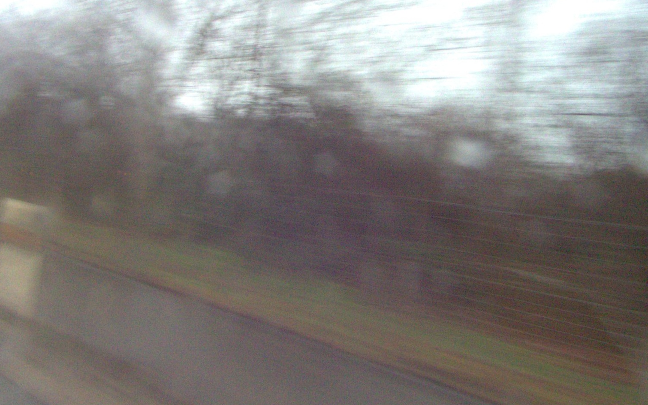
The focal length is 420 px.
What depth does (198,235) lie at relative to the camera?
1038cm

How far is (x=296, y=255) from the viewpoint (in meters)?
8.40

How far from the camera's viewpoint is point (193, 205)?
10482 mm

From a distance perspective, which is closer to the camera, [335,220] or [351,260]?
[335,220]

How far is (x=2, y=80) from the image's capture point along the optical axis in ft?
38.8

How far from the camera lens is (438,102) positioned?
646 cm

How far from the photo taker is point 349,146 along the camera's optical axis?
9099 mm

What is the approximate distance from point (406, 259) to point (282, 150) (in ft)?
10.4

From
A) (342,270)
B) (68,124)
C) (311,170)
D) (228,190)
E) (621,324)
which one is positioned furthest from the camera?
(68,124)

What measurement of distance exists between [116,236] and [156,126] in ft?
9.46

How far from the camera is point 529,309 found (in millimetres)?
6921

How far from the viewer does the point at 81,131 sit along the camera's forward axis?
13.4 metres

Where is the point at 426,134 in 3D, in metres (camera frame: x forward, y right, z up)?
(8.56, 2.04, 1.30)

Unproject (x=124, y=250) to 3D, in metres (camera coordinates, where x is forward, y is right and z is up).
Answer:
(8.75, -4.24, -0.97)

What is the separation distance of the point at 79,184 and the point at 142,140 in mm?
4276

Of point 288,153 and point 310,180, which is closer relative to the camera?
point 288,153

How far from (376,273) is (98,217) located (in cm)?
809

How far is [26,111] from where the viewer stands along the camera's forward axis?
1155 centimetres

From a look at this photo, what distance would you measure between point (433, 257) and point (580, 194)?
6.52 meters

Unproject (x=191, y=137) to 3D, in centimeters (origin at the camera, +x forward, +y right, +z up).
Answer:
(1910, -611, 285)

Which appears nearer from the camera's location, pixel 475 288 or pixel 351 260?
pixel 475 288

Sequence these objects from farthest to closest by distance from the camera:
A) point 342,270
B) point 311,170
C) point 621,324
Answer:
point 311,170 → point 342,270 → point 621,324

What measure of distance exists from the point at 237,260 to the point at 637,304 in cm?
685
